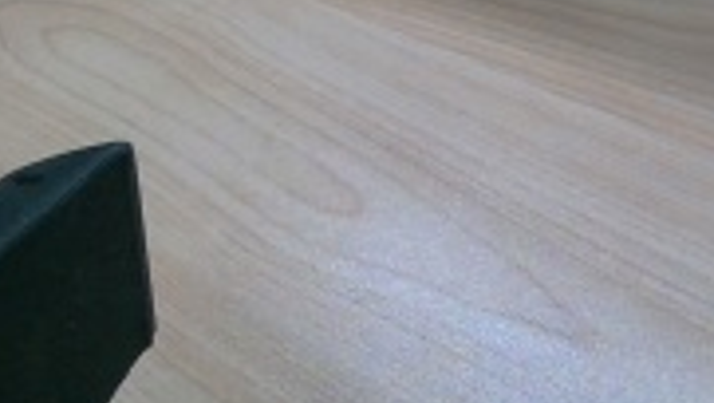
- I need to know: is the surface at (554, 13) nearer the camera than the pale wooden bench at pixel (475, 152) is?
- Nope.
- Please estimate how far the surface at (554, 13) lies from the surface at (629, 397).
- 3in.
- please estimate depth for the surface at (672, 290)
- 5in.
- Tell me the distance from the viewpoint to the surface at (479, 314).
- 5in.
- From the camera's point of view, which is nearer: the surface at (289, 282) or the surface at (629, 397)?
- The surface at (629, 397).
